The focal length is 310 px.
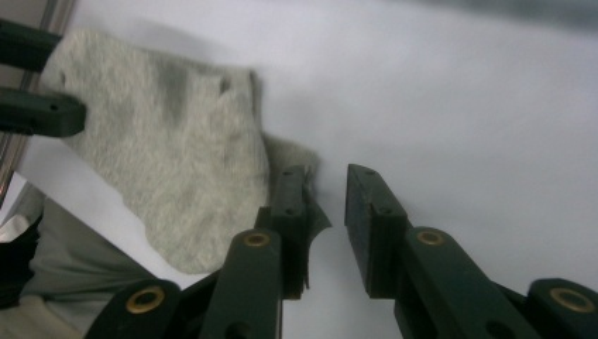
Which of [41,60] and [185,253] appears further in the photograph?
[41,60]

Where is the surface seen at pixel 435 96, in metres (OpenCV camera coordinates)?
(0.048, -0.026, 0.108)

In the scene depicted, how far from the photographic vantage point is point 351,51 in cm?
11.9

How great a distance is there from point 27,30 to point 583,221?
0.235m

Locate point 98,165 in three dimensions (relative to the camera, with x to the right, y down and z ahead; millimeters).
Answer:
(-104, -2, 158)

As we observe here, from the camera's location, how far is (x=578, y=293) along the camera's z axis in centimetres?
5.2

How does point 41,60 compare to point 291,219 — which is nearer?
point 291,219

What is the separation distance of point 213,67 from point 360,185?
9.6 centimetres

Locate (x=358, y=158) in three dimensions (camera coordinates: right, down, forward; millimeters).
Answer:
(23, -4, 118)

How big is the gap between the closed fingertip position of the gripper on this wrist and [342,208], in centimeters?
1.4

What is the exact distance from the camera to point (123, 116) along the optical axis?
14.3 centimetres

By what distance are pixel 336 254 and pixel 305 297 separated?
0.073ft

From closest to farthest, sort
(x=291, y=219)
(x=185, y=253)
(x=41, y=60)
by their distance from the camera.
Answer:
(x=291, y=219), (x=185, y=253), (x=41, y=60)

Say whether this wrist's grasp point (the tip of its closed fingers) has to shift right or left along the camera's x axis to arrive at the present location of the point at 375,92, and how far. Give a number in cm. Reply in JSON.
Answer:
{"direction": "right", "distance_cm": 2.0}

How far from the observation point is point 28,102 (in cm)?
13.1

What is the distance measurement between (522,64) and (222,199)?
0.373ft

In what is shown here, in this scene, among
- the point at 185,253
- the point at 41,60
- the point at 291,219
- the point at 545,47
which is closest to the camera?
the point at 291,219

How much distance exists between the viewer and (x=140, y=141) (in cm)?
14.4

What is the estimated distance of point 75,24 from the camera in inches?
7.24

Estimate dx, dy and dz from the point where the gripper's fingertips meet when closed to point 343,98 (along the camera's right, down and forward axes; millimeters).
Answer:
(9, -35, 8)

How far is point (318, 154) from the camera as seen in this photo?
0.406 feet

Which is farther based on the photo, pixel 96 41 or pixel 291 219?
pixel 96 41

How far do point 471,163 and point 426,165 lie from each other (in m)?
0.014

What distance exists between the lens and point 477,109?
0.336 feet

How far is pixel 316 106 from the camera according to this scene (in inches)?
4.91

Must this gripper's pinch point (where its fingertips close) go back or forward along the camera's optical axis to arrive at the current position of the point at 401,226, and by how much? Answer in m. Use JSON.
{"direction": "back", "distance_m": 0.043}

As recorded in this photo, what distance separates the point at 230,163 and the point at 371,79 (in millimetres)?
62
